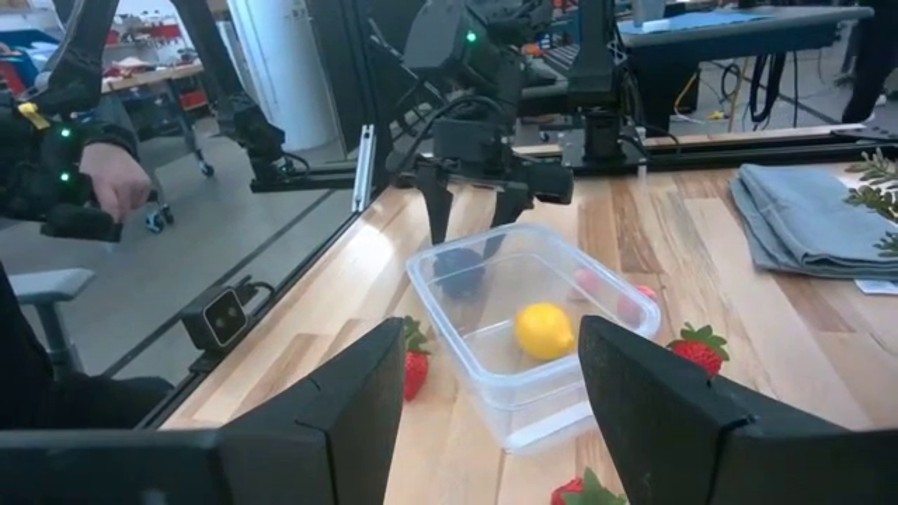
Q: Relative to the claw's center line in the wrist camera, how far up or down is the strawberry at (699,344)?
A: down by 112 millimeters
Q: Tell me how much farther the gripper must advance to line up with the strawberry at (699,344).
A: about 178 millimeters
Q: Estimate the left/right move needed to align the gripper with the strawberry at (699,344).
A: right by 161 millimeters
